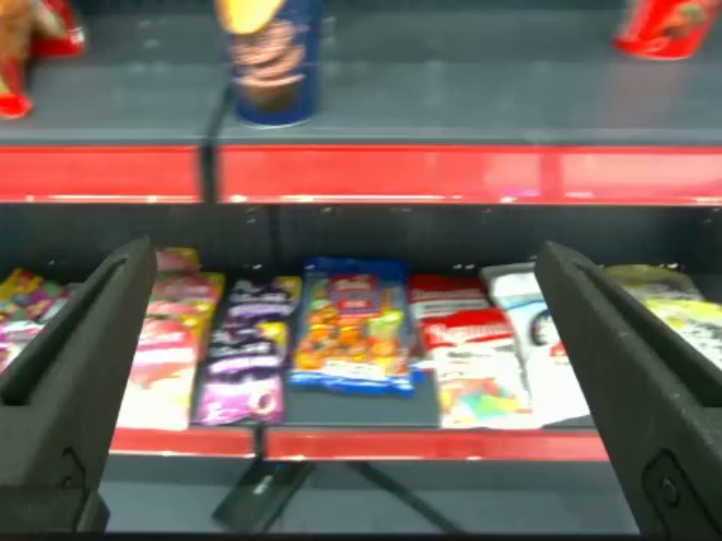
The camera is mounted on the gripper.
What's the range from the camera to the surface at [236, 60]?
33.0 cm.
Guess how far the surface at [292, 44] is from the lens.
32.2 cm.
Which has more distance from the camera: the surface at [573, 423] or the surface at [510, 259]?
The surface at [510, 259].
What distance is the surface at [668, 227] from the camera at?
83.0 cm.
Measure the surface at [310, 137] to the surface at [668, 227], straight line.
71.1 cm.
